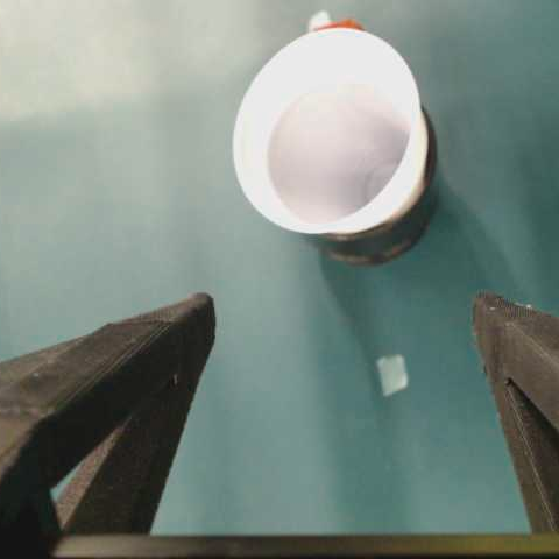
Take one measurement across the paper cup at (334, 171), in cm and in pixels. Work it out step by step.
Physical span ≈ 10.0 cm
Edges: (334, 28), (334, 256)
Span in pixels = 256 - 28 = 228 px
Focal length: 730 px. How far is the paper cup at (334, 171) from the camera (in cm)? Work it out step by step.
Distance from the camera = focal length · physical span / span in pixels = 730 · 10.0 / 228 = 32.0 cm
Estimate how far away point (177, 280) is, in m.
0.36
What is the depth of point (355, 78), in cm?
29.9
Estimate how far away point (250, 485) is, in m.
0.34
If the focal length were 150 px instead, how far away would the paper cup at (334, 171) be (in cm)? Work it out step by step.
Distance from the camera = focal length · physical span / span in pixels = 150 · 10.0 / 228 = 6.6 cm
